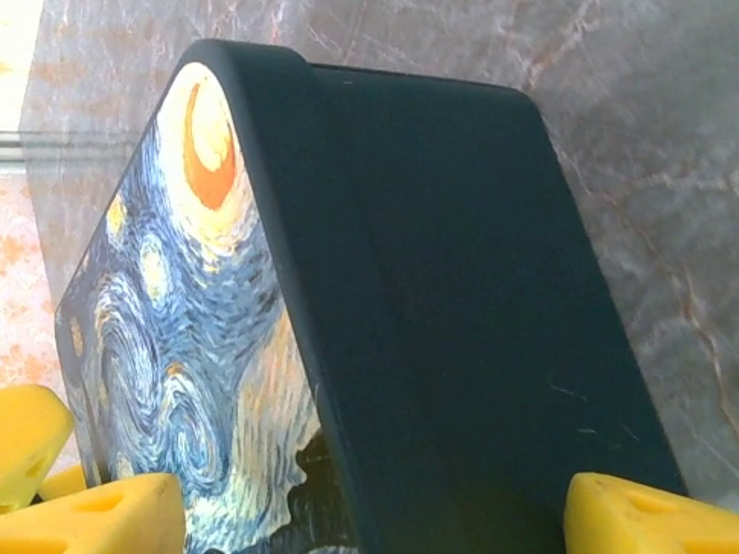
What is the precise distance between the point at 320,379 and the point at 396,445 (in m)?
0.014

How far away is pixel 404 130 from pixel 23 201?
731 mm

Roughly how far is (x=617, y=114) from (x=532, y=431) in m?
0.066

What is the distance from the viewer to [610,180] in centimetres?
12.1

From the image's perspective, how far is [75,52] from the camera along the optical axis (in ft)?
1.412

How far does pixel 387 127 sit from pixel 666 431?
0.082 metres

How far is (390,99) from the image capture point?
106 mm

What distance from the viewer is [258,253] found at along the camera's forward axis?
0.088m

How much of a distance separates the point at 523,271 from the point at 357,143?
0.127 ft

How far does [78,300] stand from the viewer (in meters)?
0.179

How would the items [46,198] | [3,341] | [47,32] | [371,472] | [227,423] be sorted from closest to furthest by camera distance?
[371,472]
[227,423]
[47,32]
[46,198]
[3,341]

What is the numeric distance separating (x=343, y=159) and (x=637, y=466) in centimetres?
7.8

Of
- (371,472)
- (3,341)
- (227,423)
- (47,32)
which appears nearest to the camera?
(371,472)

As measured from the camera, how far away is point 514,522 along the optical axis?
8.9 centimetres

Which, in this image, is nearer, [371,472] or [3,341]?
[371,472]

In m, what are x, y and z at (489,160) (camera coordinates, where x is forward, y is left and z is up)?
(0.115, -0.023, 0.023)

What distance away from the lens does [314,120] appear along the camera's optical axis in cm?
9.3

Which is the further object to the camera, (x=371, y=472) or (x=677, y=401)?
(x=677, y=401)

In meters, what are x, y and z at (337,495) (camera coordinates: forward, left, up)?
(0.080, 0.004, -0.029)

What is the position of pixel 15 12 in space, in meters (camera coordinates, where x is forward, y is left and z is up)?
(0.510, 0.305, 0.228)

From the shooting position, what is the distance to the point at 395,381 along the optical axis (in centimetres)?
8.6

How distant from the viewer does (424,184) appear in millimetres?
103

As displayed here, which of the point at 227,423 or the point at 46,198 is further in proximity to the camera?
the point at 46,198
